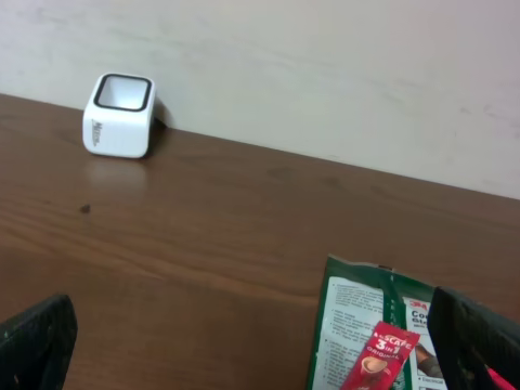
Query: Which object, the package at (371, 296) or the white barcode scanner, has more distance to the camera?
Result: the white barcode scanner
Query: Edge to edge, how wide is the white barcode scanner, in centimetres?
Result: ~8.7 cm
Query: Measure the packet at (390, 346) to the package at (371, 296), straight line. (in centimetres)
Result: ~5.6 cm
